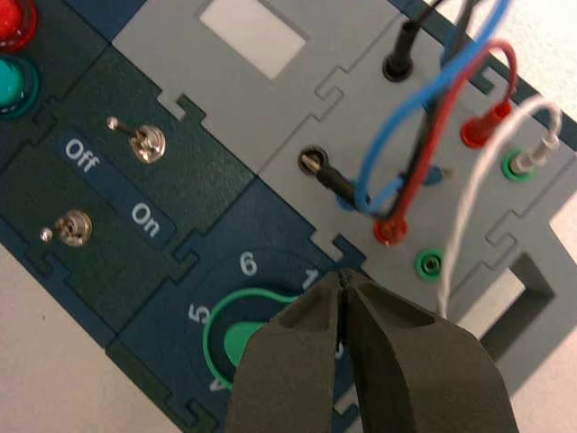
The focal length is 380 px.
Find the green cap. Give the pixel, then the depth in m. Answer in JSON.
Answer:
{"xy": [235, 339], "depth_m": 0.155}

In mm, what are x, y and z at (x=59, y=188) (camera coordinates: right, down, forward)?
(-109, -14, 192)

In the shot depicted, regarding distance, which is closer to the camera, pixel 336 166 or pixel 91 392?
pixel 336 166

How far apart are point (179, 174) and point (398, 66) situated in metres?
0.109

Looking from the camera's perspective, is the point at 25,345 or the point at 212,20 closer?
the point at 212,20

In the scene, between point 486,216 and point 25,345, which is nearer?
point 486,216

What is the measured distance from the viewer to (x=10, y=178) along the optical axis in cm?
19.7

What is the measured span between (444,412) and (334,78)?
0.144 meters

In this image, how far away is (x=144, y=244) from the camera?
7.22 inches

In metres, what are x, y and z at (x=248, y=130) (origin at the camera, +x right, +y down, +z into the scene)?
(-0.018, -0.040, 0.178)

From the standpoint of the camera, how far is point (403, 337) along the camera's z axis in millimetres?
82

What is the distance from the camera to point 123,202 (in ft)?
0.611

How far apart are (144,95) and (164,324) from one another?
108mm

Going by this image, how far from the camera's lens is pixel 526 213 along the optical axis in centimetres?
15.5

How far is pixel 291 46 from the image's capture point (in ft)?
0.580

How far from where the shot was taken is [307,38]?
0.175 meters

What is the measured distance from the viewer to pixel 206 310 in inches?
6.96

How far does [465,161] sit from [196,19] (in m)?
0.141
